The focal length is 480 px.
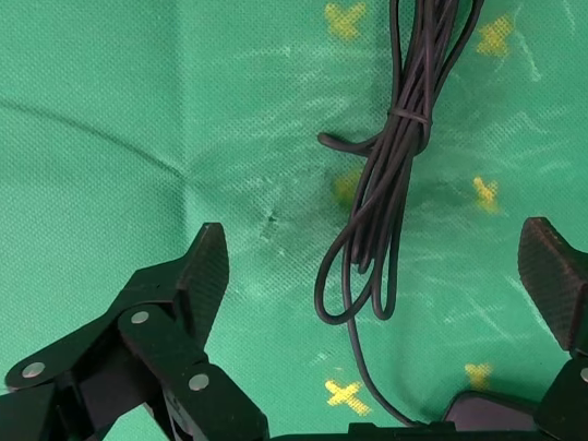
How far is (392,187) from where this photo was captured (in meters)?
0.16

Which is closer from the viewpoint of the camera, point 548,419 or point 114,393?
point 548,419

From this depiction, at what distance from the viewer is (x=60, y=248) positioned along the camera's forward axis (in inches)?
7.21

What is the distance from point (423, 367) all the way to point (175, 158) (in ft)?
0.43

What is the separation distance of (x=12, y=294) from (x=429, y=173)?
0.531 ft

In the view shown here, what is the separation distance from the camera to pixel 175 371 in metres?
0.09

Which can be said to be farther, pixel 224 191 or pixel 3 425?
pixel 224 191

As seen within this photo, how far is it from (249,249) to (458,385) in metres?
0.11

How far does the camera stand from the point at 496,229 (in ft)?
0.60

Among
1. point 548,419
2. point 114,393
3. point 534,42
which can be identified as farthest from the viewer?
point 534,42

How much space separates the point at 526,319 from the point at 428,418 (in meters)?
0.06

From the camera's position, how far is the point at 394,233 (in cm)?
16.5

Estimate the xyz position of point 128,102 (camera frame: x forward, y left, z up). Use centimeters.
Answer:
(17.1, 5.7, 4.1)

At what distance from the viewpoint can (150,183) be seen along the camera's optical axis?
0.584 feet

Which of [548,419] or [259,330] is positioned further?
[259,330]

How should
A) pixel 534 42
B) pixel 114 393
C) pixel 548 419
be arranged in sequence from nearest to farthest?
pixel 548 419
pixel 114 393
pixel 534 42

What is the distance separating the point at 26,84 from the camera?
17.0 cm

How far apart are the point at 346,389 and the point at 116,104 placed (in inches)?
5.61

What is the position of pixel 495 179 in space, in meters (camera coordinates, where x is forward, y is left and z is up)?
(0.178, -0.079, 0.016)

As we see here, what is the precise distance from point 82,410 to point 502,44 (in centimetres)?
17.0

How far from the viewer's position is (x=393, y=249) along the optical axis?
168 millimetres

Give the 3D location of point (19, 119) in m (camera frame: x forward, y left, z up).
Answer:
(0.172, 0.094, 0.035)

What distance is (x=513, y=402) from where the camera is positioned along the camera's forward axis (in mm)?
198
